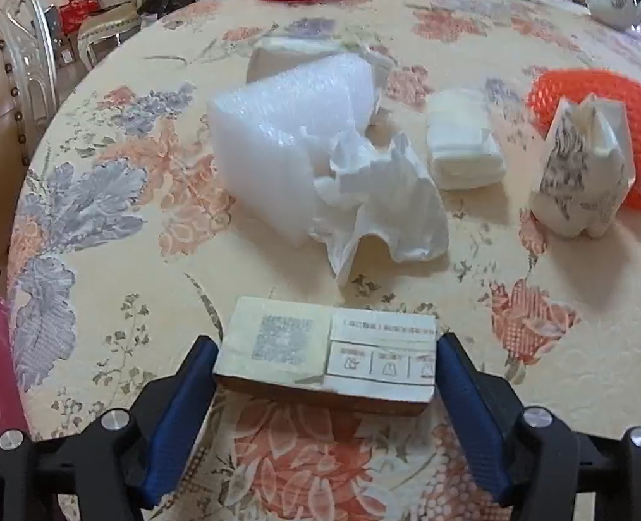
The distance from the surface at <28, 399> to the surface at <42, 250> is nine centimetres.
In camera coordinates, the surface at <167, 176> has a depth of twenty-one centimetres.
In camera coordinates, the surface at <44, 401> has a depth of twelve centimetres.
The picture puts the surface at <528, 312> at a depth of fourteen centimetres.
The range from the camera to the surface at <28, 399> is twelve centimetres.
The depth of the surface at <173, 320> is fourteen centimetres.
